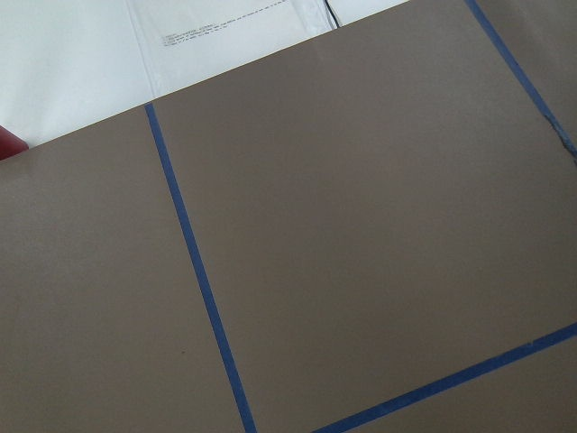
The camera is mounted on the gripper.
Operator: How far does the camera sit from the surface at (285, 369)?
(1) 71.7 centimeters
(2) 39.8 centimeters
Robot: 2
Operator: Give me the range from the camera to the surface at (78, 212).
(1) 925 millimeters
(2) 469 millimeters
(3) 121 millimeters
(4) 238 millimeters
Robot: 2
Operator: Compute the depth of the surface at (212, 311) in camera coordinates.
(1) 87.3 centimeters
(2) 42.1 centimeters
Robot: 2
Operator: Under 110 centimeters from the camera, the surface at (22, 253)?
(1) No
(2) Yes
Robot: 2
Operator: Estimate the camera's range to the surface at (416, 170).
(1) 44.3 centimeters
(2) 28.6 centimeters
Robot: 1
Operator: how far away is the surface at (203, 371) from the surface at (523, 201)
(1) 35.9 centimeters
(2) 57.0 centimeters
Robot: 1
